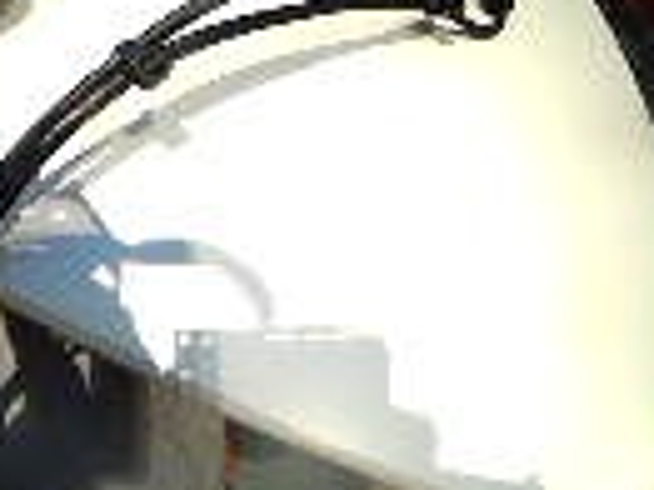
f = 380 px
Of point 287,237 and point 366,67, is the latter farther from the camera? Write 1 for yes and 0 for no. Answer: 1
Give me the range from the camera to point 287,202. I need it in cm. Leave out the unit. Answer: 9.3
What's the z-distance of point 501,337 from the camera? I need it in cm. Leave out the unit. Answer: 9.1
Judge whether point 416,232 lies more than 5 cm away from the camera. Write 1 for yes and 0 for no. Answer: 1
Tell me how far into the scene point 27,82 sits, measured from the camera. I need it in cm. Leave out the unit. Answer: 9.4
Give me the depth of point 336,252. I need it in cm. Leave out the unit. Answer: 9.0
